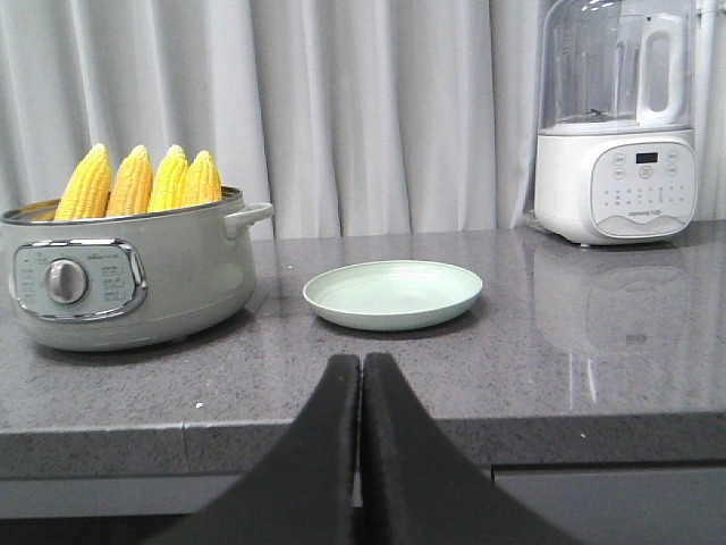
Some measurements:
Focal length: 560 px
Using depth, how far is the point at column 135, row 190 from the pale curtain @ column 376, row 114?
The distance is about 456 millimeters.

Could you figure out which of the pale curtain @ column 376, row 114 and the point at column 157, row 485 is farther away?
It would be the pale curtain @ column 376, row 114.

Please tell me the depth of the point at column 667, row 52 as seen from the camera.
Estimated at 786 millimeters.

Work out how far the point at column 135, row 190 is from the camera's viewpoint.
Its depth is about 654 millimeters.

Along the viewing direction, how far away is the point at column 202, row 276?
Approximately 542 millimeters.

